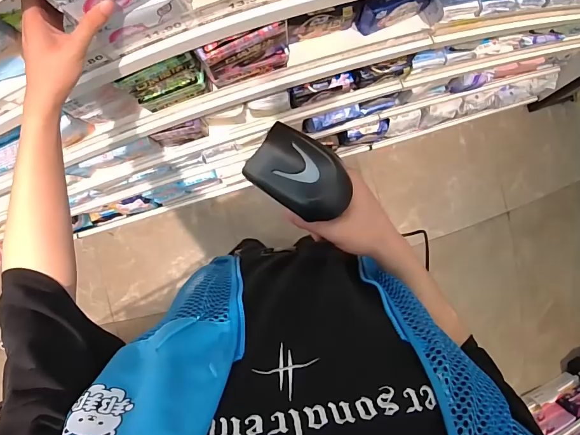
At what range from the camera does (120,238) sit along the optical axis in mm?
1547

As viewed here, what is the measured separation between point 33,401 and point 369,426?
23.8 cm

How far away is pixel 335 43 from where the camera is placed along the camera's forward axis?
67.5cm

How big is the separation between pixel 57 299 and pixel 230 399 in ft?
0.71

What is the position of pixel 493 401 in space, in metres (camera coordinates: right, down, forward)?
(0.166, 0.131, 0.246)

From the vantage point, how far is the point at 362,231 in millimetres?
386

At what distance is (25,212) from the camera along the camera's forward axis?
321 millimetres

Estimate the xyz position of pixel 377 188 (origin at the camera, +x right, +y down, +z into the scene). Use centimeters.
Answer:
(37.3, -11.7, 163.0)

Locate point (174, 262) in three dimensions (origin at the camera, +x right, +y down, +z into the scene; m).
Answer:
(-0.472, 0.186, 1.560)

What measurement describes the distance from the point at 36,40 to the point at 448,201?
5.262 feet

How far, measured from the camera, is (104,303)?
5.002 ft

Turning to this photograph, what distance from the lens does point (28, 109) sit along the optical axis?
30.5cm

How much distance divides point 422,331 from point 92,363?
280mm

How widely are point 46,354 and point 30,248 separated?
121 millimetres

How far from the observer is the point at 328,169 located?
1.163 feet

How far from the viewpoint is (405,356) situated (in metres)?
0.27

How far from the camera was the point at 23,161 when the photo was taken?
1.034ft
